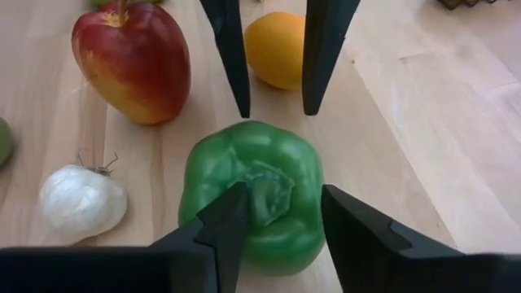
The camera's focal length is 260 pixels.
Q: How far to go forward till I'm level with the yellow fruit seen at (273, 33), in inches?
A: 5.0 inches
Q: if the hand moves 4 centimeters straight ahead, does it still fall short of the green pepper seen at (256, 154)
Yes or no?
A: No
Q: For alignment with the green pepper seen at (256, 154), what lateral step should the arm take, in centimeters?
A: 1.3 centimeters left
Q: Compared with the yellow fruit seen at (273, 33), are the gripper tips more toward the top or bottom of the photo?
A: Bottom
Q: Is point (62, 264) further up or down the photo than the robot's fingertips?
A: Down
